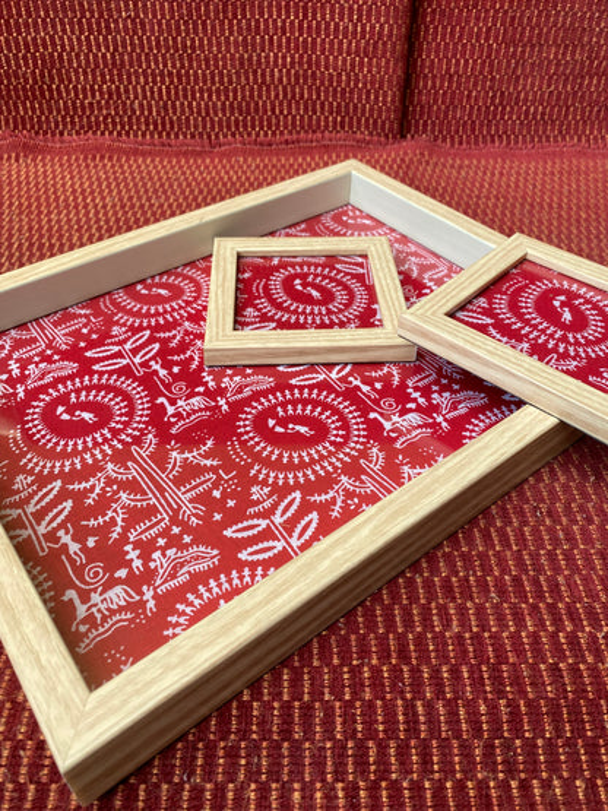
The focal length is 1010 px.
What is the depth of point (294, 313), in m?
0.558
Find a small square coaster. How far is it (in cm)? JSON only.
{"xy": [304, 339], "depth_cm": 52.9}
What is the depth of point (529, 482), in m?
0.490
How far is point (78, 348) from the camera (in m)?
0.541
